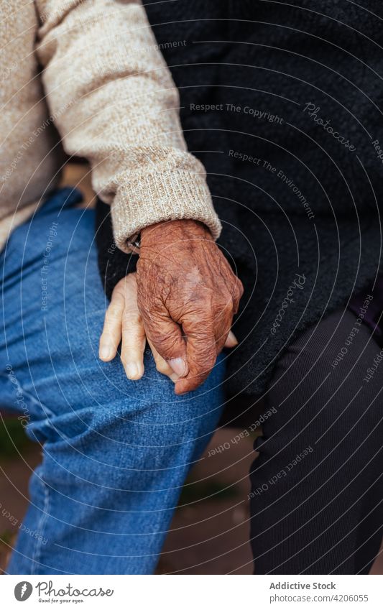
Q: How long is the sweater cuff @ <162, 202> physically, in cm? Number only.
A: 9.2
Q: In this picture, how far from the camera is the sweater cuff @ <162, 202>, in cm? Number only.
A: 74.2
